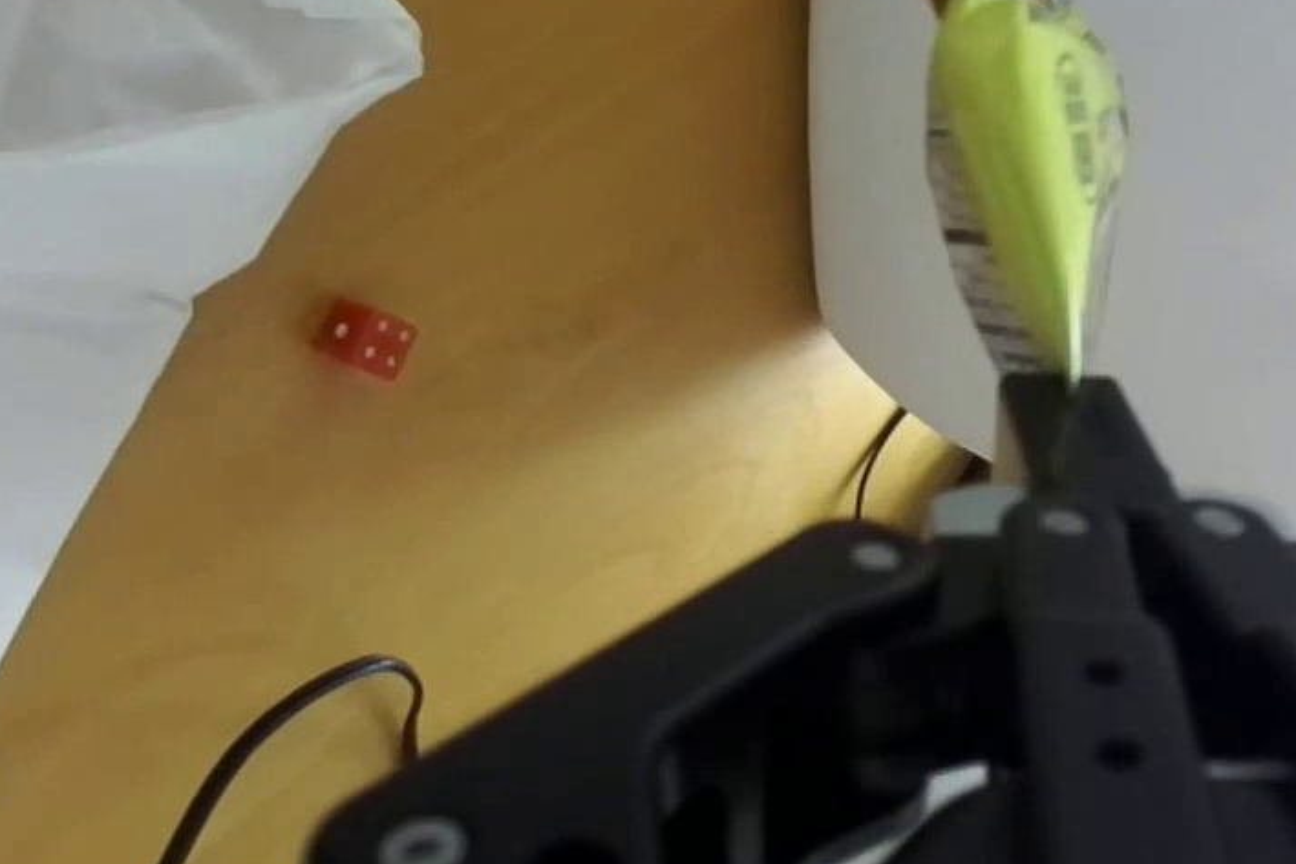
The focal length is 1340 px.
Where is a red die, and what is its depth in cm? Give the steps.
Pixel: (368, 338)
Opposite edges: (320, 319), (406, 358)
Apparent span = sqrt((406 - 320)^2 + (358 - 319)^2) = 94 px
Physical span ≈ 2.2 cm
Distance = focal length * physical span / apparent span = 1340 * 2.2 / 94 = 31.4 cm
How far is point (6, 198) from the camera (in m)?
0.219
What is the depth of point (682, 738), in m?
0.096
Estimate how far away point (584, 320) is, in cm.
39.3
